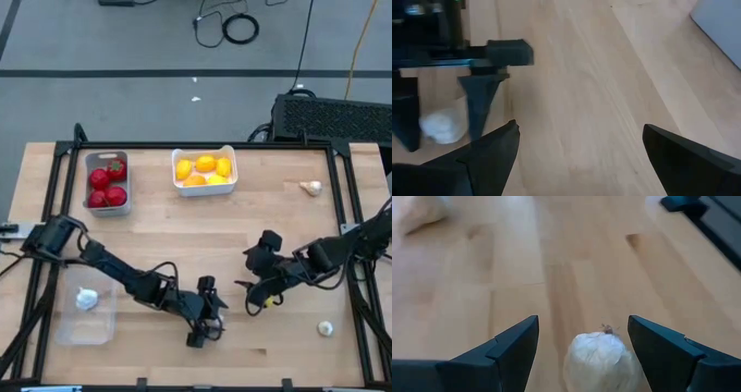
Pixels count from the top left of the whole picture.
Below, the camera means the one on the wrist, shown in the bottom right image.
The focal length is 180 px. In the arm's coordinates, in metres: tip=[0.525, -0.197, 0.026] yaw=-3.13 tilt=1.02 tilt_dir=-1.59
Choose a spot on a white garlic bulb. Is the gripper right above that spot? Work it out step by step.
White garlic bulb: at (599, 364)
Going straight down, the gripper lands at: (581, 340)
Gap right in the image ≈ 0.005 m
Gap up in the image ≈ -0.027 m
Image right, in the arm's axes = (cos(yaw), sin(yaw)) = (cos(-3.13), sin(-3.13)) = (-1.000, -0.012)
Image up, in the arm's axes = (-sin(yaw), cos(yaw)) = (0.012, -1.000)
Move = gap right × image right + gap up × image up = 0.005 × (-1.000, -0.012) + (-0.027) × (0.012, -1.000) = (-0.005, 0.027) m
Goal = tip + move = (0.525, -0.197) + (-0.005, 0.027) = (0.520, -0.170) m
Distance to move = √((-0.005)² + 0.027²) = 0.027 m
Lined up (within 0.02 m)? 0.027 ≥ 0.02, so no
